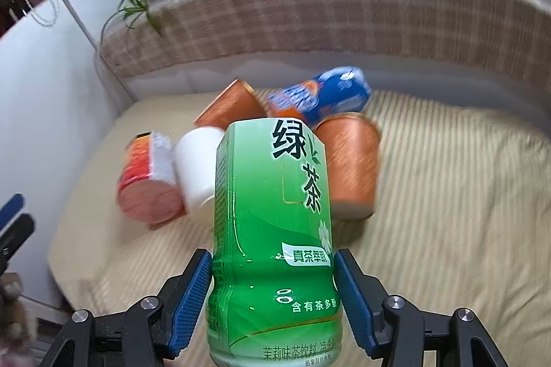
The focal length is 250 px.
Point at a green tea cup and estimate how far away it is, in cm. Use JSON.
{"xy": [273, 244], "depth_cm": 9.3}
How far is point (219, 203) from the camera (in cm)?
10.7
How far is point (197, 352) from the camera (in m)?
0.203
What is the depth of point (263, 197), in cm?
9.9
